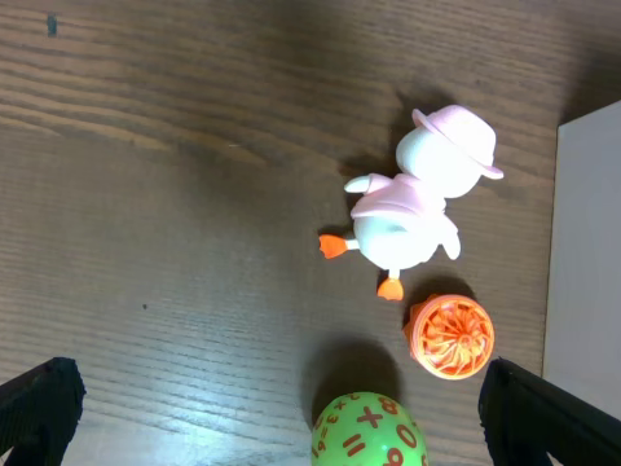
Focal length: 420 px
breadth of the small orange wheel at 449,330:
5.4 cm
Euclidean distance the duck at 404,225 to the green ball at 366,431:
11.2 cm
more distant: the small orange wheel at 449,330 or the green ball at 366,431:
The small orange wheel
